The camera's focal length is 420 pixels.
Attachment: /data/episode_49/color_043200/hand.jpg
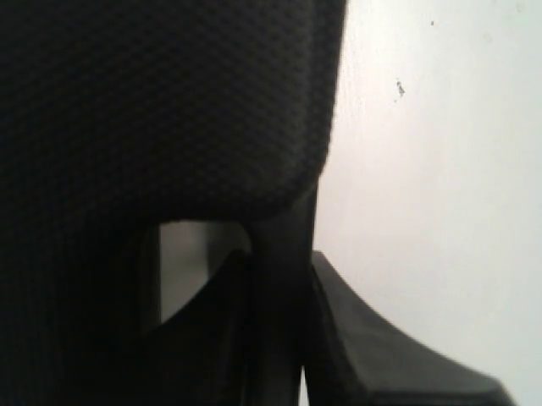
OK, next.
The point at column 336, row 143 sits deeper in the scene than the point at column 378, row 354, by 6.6 cm.
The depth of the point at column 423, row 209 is 14.0 cm.
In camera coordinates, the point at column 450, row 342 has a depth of 15.6 cm.
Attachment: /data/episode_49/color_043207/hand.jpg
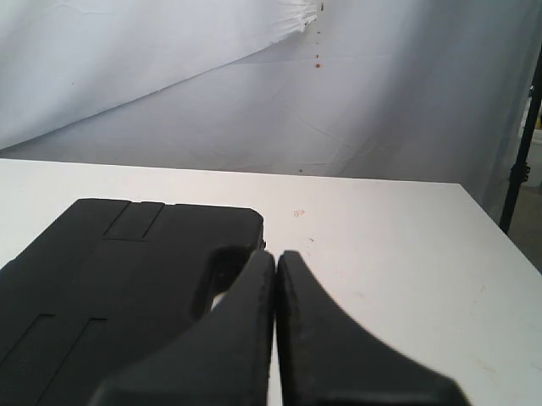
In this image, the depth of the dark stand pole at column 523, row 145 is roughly 100.7 cm.
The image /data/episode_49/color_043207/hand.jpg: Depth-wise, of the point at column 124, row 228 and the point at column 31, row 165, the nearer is the point at column 124, row 228.
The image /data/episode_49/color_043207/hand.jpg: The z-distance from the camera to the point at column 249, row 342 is 6.9 cm.
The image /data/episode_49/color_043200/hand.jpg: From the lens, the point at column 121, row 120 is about 6.3 cm away.
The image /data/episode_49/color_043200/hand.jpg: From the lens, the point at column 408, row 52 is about 12.5 cm away.
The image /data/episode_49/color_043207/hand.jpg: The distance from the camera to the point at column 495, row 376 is 36.3 cm.
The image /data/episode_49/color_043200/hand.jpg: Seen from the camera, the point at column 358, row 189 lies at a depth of 13.6 cm.
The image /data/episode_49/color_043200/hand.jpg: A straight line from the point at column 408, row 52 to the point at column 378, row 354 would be 9.3 cm long.
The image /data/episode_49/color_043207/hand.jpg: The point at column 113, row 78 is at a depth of 90.2 cm.
